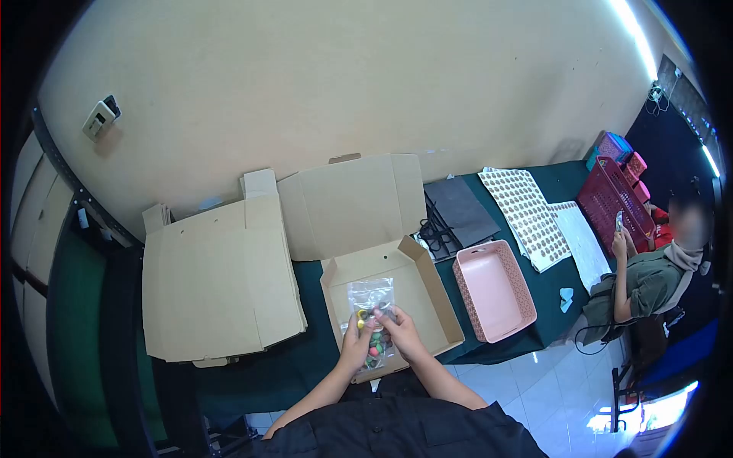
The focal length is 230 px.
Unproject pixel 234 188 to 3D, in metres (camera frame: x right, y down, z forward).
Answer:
(-0.433, -0.140, 0.646)

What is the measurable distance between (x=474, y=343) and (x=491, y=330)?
80mm

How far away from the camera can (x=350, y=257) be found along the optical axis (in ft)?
2.544

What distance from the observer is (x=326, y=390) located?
0.367m

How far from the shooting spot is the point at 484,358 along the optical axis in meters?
0.658

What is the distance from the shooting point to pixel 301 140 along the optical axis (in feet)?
2.198

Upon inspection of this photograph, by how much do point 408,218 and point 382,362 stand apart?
48.3 cm

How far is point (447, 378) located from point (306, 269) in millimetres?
534

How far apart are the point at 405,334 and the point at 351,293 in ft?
0.442

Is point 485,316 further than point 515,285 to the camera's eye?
No

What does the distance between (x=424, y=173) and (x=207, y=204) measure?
0.766 m

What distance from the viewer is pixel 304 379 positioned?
1.777 feet

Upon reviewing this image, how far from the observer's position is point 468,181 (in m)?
0.951

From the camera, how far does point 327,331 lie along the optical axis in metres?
0.634

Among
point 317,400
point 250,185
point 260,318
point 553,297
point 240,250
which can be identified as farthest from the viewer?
point 553,297

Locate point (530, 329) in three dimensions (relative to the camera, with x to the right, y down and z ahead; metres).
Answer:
(0.551, 0.335, 0.619)

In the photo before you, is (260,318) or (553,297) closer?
(260,318)

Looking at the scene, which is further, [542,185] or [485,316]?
[542,185]

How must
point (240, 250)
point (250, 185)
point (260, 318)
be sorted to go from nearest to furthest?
1. point (260, 318)
2. point (240, 250)
3. point (250, 185)

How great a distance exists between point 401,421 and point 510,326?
1.960 feet

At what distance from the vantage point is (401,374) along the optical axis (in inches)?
19.10

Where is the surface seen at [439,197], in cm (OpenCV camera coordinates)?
(26.4, -13.2, 85.9)

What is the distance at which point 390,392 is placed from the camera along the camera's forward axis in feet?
1.347
